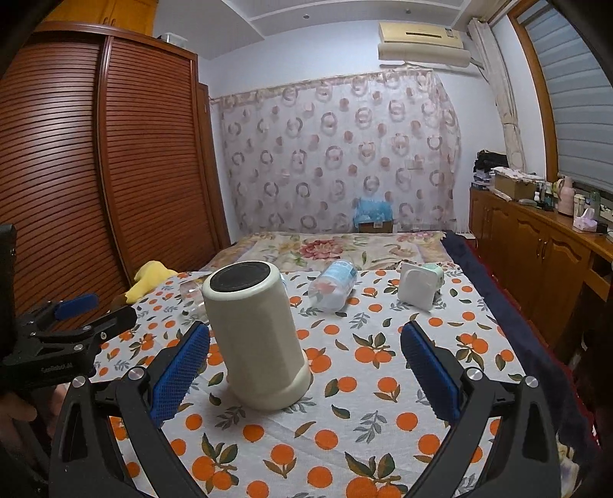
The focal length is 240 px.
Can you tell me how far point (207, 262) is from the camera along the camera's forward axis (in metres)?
1.38

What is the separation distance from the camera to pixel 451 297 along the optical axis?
1.083ft

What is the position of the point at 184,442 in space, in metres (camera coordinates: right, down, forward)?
(-0.120, 0.184, 0.157)

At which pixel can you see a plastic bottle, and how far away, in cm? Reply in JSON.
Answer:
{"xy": [333, 285], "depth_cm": 33.1}

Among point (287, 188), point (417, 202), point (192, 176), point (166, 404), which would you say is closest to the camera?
point (166, 404)

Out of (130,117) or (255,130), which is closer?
(130,117)

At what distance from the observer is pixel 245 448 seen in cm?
15.9

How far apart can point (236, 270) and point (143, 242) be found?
98.5 cm

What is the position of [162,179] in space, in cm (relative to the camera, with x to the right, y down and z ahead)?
(-73.2, -40.4, 100.0)

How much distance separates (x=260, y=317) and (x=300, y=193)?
214.8cm

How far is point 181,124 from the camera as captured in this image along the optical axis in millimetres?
1066

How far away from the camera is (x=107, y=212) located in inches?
27.91

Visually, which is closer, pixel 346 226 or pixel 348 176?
pixel 348 176

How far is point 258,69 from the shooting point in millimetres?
1794

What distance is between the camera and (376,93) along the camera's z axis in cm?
167.8

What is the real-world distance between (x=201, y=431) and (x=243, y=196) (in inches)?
93.95

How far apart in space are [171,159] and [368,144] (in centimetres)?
163.1

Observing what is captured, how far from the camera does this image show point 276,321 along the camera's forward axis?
0.18 metres
